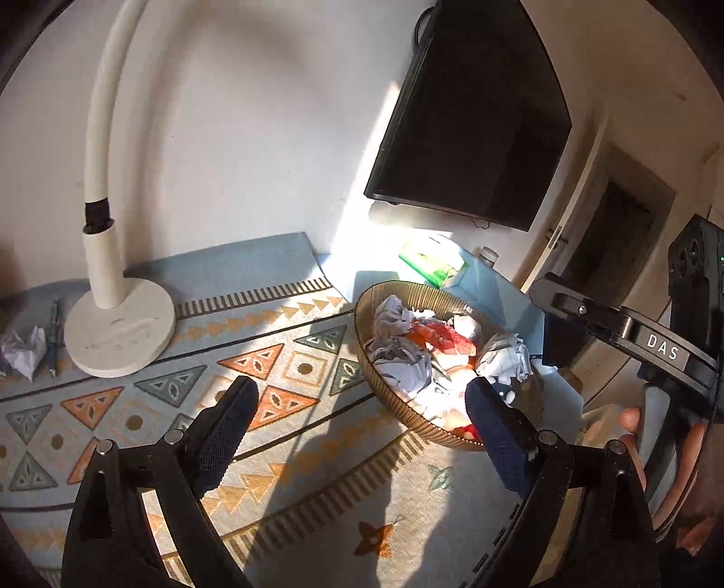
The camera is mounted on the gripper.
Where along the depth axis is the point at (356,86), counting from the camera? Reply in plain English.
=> Close to 33.8cm.
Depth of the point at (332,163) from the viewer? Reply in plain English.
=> It's roughly 41.8cm from the lens.
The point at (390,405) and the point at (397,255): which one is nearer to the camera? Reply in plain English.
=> The point at (390,405), it seems.
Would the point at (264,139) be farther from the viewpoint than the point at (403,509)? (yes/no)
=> yes
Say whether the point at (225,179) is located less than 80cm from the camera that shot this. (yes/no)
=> yes
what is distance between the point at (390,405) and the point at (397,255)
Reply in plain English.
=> 47.1cm
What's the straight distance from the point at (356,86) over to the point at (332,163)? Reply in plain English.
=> About 13.9cm apart.
